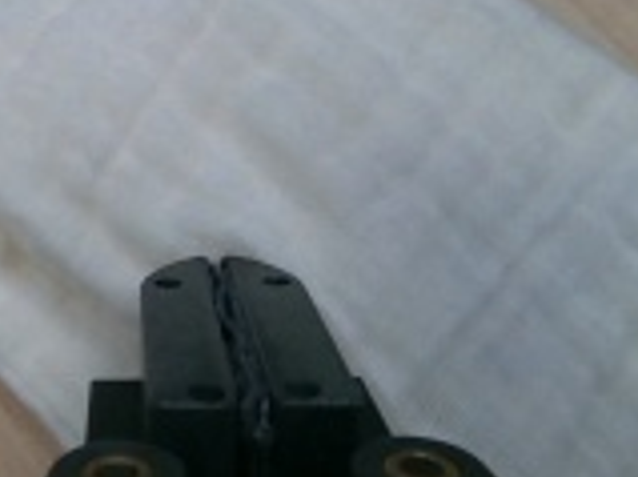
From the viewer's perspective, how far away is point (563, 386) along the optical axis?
0.318 ft

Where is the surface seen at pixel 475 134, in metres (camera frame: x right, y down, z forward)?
(0.017, -0.012, 0.105)

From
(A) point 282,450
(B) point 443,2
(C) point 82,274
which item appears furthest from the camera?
(B) point 443,2

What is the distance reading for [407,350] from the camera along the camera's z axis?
9.8 centimetres

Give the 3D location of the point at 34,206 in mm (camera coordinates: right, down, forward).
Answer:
(-33, -4, 97)

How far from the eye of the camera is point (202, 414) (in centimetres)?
7.2

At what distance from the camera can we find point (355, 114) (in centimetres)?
10.6

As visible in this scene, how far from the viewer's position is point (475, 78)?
10.9 centimetres

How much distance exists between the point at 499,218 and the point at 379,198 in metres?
0.013

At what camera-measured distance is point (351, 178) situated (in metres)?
0.102

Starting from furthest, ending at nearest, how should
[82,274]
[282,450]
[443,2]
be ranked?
1. [443,2]
2. [82,274]
3. [282,450]

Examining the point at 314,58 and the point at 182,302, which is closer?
the point at 182,302

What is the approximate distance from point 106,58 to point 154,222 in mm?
25

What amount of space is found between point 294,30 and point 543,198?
0.118 feet

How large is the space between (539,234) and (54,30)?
0.065 m

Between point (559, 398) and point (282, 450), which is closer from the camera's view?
point (282, 450)

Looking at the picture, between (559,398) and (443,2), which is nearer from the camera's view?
(559,398)

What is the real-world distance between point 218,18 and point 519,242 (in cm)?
4.6

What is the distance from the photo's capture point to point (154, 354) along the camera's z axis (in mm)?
79

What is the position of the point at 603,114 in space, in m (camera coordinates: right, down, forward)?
(0.032, -0.014, 0.109)

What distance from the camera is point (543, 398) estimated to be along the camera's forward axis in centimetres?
9.7

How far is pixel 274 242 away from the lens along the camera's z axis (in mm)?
100
